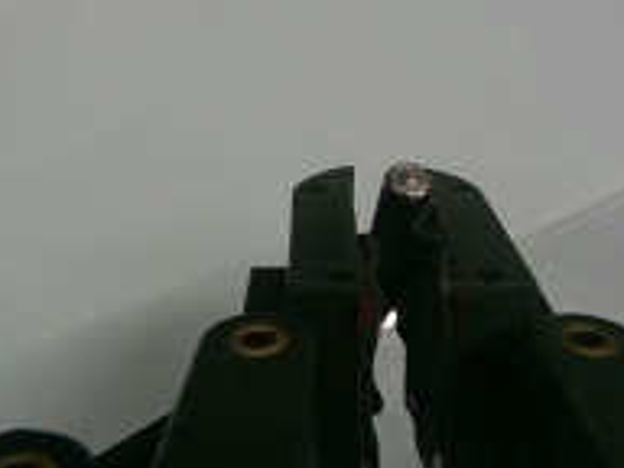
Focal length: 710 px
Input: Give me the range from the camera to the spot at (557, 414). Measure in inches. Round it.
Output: about 3 in
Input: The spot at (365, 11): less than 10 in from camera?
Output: yes
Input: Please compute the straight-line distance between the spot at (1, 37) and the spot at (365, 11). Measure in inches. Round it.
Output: about 4 in
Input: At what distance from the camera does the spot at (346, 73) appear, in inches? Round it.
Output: about 8 in
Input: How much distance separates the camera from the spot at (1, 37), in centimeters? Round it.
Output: about 19 cm
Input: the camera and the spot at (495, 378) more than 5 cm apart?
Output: yes
